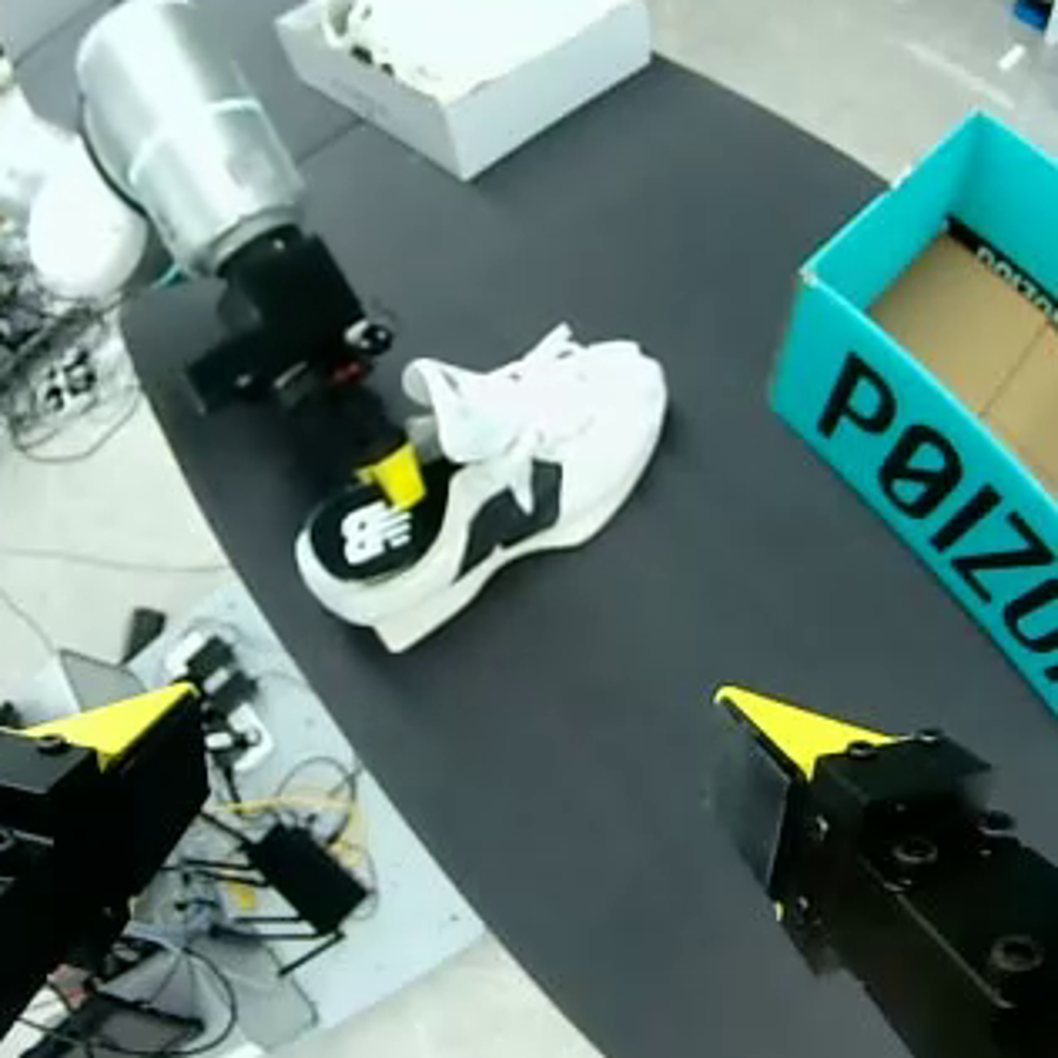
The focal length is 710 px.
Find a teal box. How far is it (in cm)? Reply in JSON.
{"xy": [919, 483], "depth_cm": 39.6}
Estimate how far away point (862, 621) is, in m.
0.434
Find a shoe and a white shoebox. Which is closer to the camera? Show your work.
Shoe: pixel (547, 433), depth ≈ 45.8 cm
White shoebox: pixel (480, 45), depth ≈ 65.8 cm
Compare the depths: 45.8 < 65.8
Closer to the camera: shoe
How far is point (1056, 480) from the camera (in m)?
0.424
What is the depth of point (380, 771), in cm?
46.8
